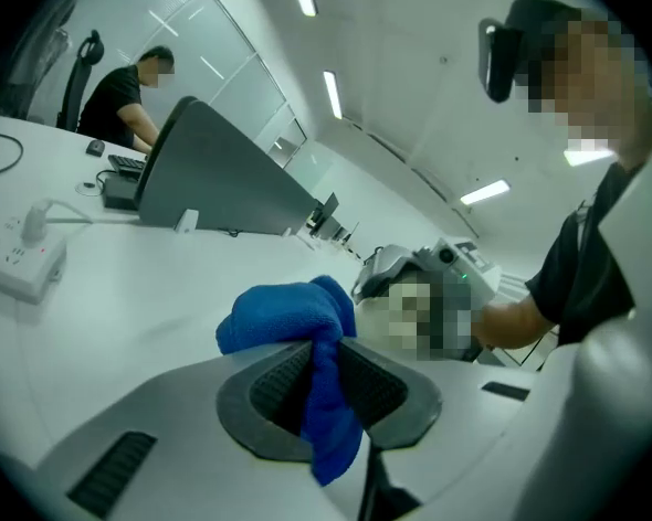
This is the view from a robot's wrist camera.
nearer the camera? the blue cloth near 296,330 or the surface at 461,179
the blue cloth near 296,330
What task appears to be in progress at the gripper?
Handling a blue cloth
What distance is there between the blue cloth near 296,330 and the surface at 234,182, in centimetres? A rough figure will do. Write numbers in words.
forty centimetres
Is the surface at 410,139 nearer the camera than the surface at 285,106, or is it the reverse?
the surface at 285,106
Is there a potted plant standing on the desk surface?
No, there is not.
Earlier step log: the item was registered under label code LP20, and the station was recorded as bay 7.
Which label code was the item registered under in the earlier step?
LP20
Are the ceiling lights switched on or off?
Switched on
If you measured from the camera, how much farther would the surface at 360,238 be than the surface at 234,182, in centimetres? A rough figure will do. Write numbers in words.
three hundred fifty-nine centimetres
